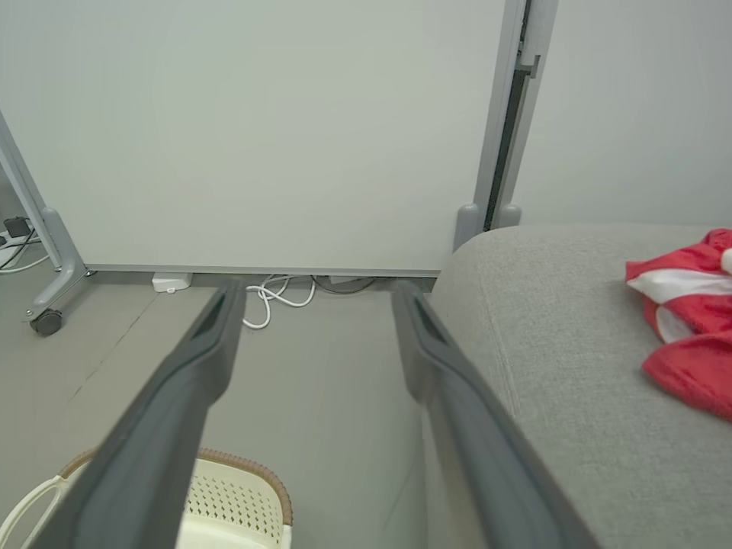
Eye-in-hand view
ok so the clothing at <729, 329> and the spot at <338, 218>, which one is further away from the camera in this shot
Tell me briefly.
That would be the spot at <338, 218>.
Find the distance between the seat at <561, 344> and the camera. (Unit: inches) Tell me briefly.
Roughly 12.1 in.
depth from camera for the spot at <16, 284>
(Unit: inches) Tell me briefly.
It's about 37.0 in away.
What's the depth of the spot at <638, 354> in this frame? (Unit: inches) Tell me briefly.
That's 11.3 in.
